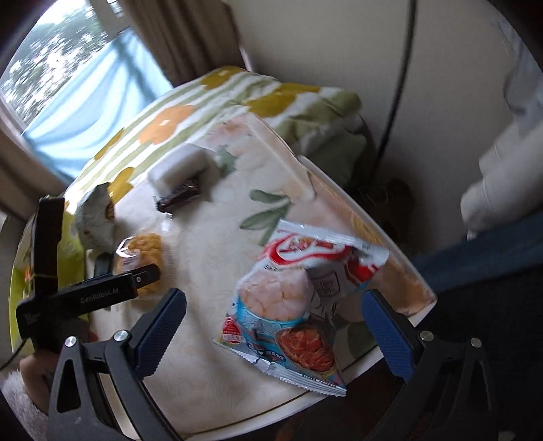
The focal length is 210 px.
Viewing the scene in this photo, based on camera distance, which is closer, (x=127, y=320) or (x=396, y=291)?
(x=396, y=291)

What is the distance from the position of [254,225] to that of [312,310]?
0.426 feet

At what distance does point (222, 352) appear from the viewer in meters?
0.176

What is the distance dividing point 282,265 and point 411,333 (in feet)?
0.311

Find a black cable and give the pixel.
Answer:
(397, 94)

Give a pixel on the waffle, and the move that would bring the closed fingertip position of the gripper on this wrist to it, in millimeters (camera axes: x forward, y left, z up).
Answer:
(147, 251), offset (89, 150, 13)

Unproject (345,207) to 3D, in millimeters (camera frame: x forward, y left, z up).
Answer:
(179, -66, 22)

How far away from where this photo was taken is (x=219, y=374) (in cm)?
16.7

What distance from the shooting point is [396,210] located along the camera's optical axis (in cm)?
66.3

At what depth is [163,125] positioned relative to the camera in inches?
29.34

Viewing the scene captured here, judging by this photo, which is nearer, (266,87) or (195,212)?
(195,212)

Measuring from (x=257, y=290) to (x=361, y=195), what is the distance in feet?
2.081

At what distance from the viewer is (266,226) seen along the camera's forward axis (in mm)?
228

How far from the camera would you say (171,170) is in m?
0.253

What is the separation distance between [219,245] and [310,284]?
0.439 feet

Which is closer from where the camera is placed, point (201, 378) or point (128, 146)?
point (201, 378)

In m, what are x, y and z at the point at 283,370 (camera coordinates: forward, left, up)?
(0.123, -0.009, -0.097)

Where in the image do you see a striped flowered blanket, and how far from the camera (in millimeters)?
[189, 112], 743 millimeters

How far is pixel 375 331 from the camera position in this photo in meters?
0.086

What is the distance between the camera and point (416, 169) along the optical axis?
563 millimetres
